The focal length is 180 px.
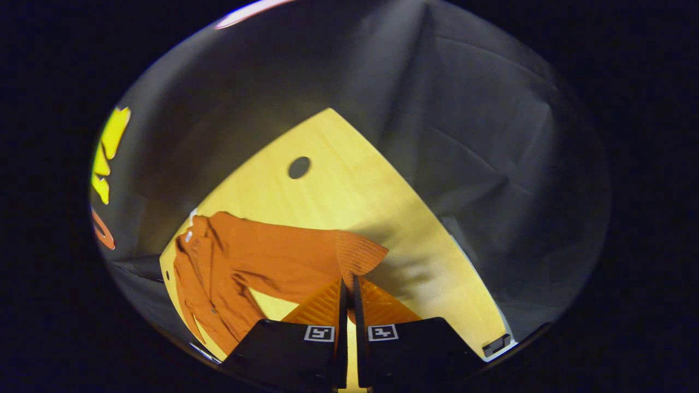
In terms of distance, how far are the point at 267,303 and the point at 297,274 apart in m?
0.109

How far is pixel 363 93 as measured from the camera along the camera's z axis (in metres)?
0.379

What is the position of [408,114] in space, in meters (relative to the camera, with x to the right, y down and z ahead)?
(0.180, -0.305, 0.465)

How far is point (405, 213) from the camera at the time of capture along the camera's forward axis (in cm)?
26.7

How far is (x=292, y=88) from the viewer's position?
0.294m

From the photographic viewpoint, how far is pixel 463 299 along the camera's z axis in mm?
184

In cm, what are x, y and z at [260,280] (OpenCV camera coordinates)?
(-16.9, 16.8, 26.8)

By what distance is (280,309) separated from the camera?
0.249 m

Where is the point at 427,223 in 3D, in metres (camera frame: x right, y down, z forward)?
(0.118, 0.039, 0.251)

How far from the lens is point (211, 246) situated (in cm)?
32.5

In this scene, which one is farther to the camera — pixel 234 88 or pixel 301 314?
pixel 234 88

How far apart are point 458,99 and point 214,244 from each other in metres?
0.750

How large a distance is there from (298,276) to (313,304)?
0.192 m

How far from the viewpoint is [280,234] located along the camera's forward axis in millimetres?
303

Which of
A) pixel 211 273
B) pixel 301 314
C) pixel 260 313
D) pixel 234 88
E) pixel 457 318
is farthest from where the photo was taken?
pixel 211 273

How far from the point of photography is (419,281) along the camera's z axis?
219 mm

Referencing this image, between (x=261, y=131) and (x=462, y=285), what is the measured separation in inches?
21.12

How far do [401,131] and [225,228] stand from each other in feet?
1.965

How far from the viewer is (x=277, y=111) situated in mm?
333

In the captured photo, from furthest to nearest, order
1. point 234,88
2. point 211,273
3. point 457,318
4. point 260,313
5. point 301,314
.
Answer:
point 211,273, point 260,313, point 234,88, point 457,318, point 301,314

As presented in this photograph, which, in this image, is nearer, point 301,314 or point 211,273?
point 301,314

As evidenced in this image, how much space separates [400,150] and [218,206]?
0.634 m

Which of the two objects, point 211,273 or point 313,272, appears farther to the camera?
point 211,273
